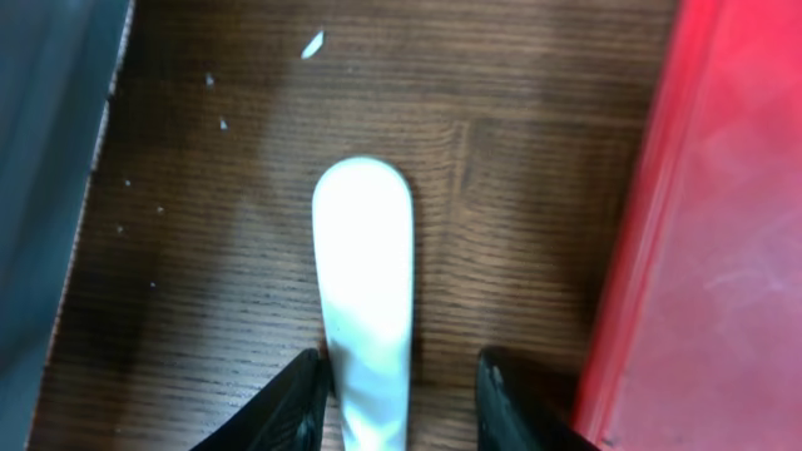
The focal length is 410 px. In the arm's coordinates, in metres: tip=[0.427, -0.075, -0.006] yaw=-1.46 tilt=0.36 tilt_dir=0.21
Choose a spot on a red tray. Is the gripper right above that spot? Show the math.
Red tray: pixel (692, 386)
Where the gripper would land: (398, 369)
Error right in the picture ≈ 0.070 m
Error up in the picture ≈ -0.004 m
Picture right, in the arm's axes = (cos(yaw), sin(yaw)) = (cos(-1.46), sin(-1.46)) = (0.111, -0.994)
Picture up, in the arm's axes = (-sin(yaw), cos(yaw)) = (0.994, 0.111)
Move = error right * picture right + error up * picture up = 0.070 * (0.111, -0.994) + (-0.004) * (0.994, 0.111) = (0.004, -0.070) m
Target = tip + move = (0.427, -0.075) + (0.004, -0.070) = (0.431, -0.145) m
Distance to move = sqrt(0.004^2 + (-0.070)^2) = 0.070 m
Lined up (within 0.02 m)? 0.070 >= 0.02, so no
